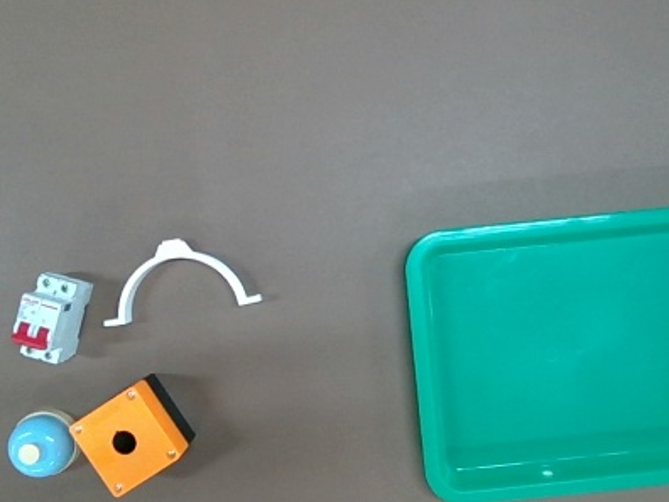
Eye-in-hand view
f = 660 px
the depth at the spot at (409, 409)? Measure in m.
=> approximately 0.636m
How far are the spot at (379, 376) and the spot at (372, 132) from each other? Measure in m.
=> approximately 0.236m
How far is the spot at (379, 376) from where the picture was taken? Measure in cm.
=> approximately 63.6cm
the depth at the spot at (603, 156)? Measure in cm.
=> approximately 62.4cm
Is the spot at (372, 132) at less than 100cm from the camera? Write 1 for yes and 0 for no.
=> 1
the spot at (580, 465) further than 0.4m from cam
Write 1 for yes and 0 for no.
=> 1
